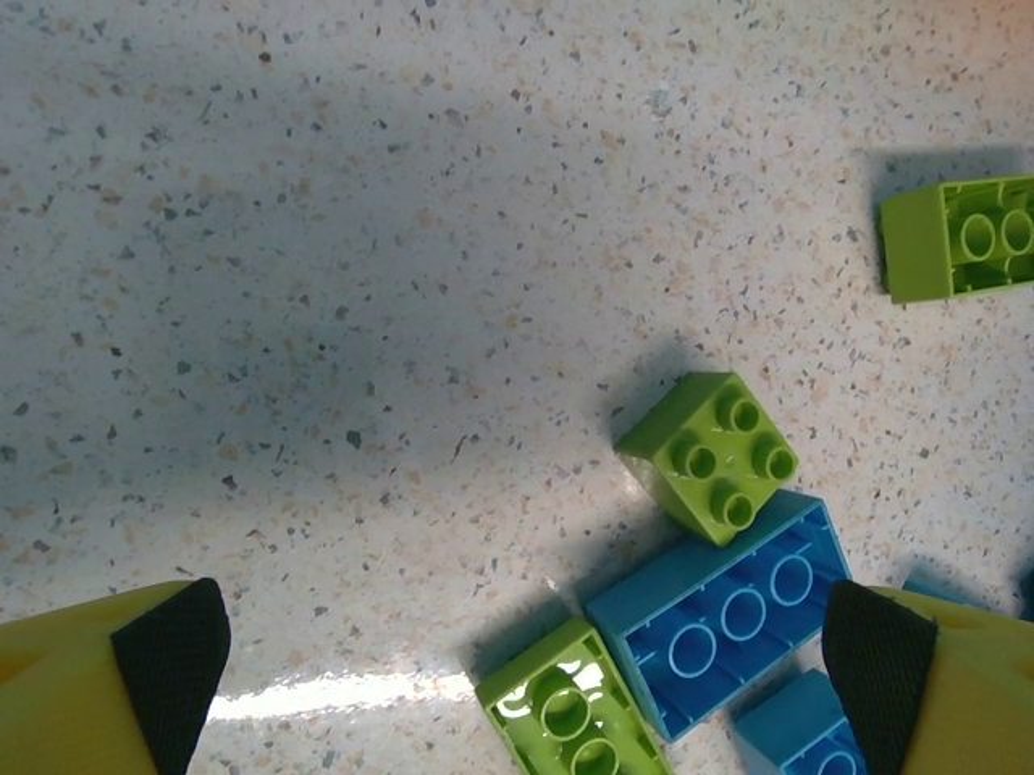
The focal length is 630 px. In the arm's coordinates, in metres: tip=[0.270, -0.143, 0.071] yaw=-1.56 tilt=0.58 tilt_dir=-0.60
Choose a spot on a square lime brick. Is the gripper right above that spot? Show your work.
Square lime brick: pixel (710, 456)
Spot straight below the gripper: (437, 527)
Error right in the image: about 0.060 m
Error up in the image: about 0.017 m
Image right, in the arm's axes = (cos(yaw), sin(yaw)) = (cos(-1.56), sin(-1.56)) = (0.011, -1.000)
Image up, in the arm's axes = (-sin(yaw), cos(yaw)) = (1.000, 0.011)
Move = error right * image right + error up * image up = 0.060 * (0.011, -1.000) + 0.017 * (1.000, 0.011) = (0.018, -0.060) m
Target = tip + move = (0.270, -0.143) + (0.018, -0.060) = (0.288, -0.203) m
Length of the move = sqrt(0.018^2 + (-0.060)^2) = 0.063 m
Lined up (within 0.02 m)? 0.063 >= 0.02, so no
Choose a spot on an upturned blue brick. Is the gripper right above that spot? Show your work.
Upturned blue brick: pixel (726, 614)
Spot straight below the gripper: (437, 527)
Error right in the image: about 0.071 m
Error up in the image: about -0.024 m
Image right, in the arm's axes = (cos(yaw), sin(yaw)) = (cos(-1.56), sin(-1.56)) = (0.011, -1.000)
Image up, in the arm's axes = (-sin(yaw), cos(yaw)) = (1.000, 0.011)
Move = error right * image right + error up * image up = 0.071 * (0.011, -1.000) + (-0.024) * (1.000, 0.011) = (-0.023, -0.071) m
Target = tip + move = (0.270, -0.143) + (-0.023, -0.071) = (0.247, -0.214) m
Length of the move = sqrt((-0.023)^2 + (-0.071)^2) = 0.075 m
Lined up (within 0.02 m)? 0.075 >= 0.02, so no
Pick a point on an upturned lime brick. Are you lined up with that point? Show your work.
Upturned lime brick: pixel (582, 717)
Spot straight below the gripper: (437, 527)
Error right in the image: about 0.034 m
Error up in the image: about -0.046 m
Image right, in the arm's axes = (cos(yaw), sin(yaw)) = (cos(-1.56), sin(-1.56)) = (0.011, -1.000)
Image up, in the arm's axes = (-sin(yaw), cos(yaw)) = (1.000, 0.011)
Move = error right * image right + error up * image up = 0.034 * (0.011, -1.000) + (-0.046) * (1.000, 0.011) = (-0.046, -0.035) m
Target = tip + move = (0.270, -0.143) + (-0.046, -0.035) = (0.224, -0.178) m
Length of the move = sqrt((-0.046)^2 + (-0.035)^2) = 0.058 m
Lined up (within 0.02 m)? 0.058 >= 0.02, so no
